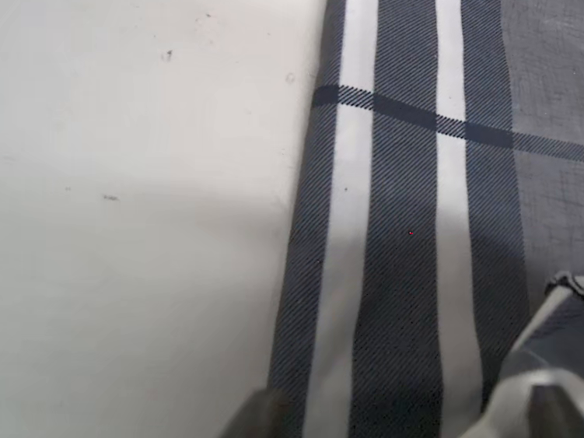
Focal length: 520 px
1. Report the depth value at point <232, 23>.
0.202 m
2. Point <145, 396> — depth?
0.161 m
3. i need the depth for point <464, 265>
0.176 m
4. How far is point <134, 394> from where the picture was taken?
0.161 m
